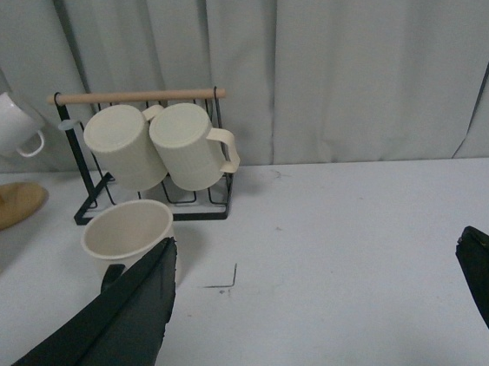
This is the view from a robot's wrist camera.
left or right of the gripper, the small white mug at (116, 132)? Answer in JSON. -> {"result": "left"}
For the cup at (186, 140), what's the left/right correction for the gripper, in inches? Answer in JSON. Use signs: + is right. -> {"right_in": -4.4}
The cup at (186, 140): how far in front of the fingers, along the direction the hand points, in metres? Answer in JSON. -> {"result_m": 0.288}
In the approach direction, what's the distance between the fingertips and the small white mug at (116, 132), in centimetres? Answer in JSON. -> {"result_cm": 29.8}
